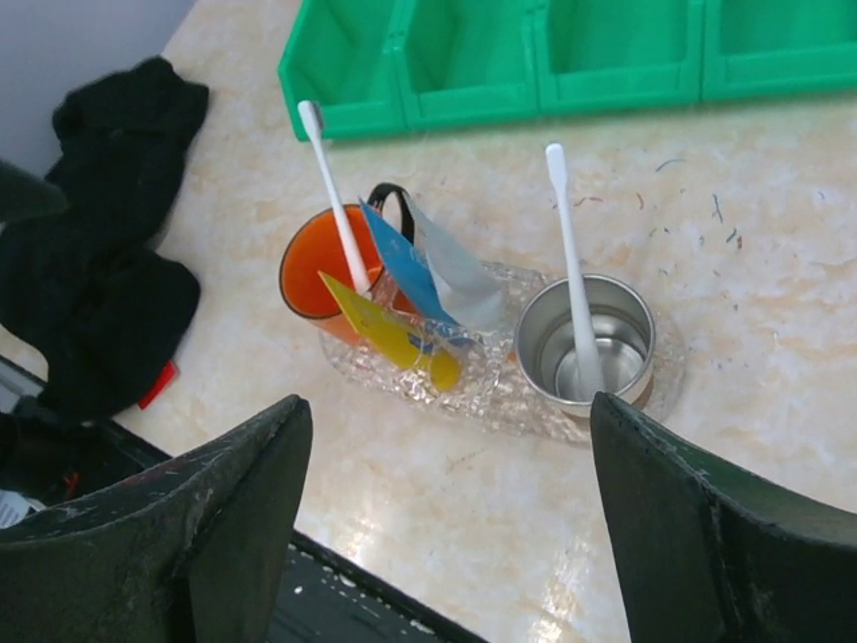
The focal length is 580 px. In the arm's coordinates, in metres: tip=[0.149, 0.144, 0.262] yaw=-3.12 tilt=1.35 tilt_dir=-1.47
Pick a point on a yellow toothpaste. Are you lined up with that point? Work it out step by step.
Yellow toothpaste: at (384, 328)
Spot straight below the gripper: (596, 529)
Offset right in the picture ~ -0.094 m
Offset up in the picture ~ 0.100 m
Picture right, in the arm's axes = (cos(yaw), sin(yaw)) = (cos(-3.12), sin(-3.12)) = (-1.000, -0.022)
Picture up, in the arm's axes = (-sin(yaw), cos(yaw)) = (0.022, -1.000)
Move = offset right * picture right + offset up * picture up = -0.094 * (-1.000, -0.022) + 0.100 * (0.022, -1.000) = (0.096, -0.098) m
Target = tip + move = (0.149, 0.144) + (0.096, -0.098) = (0.245, 0.046) m
Distance to move = sqrt(0.096**2 + (-0.098)**2) = 0.137 m
Lined up (within 0.02 m)? 0.137 >= 0.02, so no
